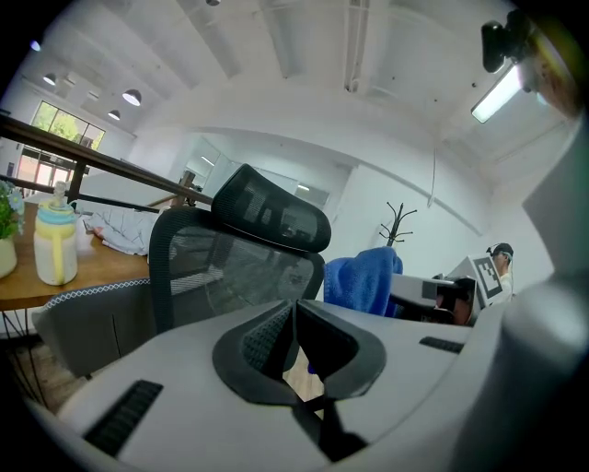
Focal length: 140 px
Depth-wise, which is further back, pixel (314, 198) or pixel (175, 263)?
Pixel (314, 198).
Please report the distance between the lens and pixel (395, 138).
140 centimeters.
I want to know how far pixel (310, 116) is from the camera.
161 centimeters.
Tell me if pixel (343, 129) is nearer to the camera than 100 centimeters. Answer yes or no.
No.
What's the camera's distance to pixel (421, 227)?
134 centimeters.
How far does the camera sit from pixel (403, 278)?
13 centimeters.
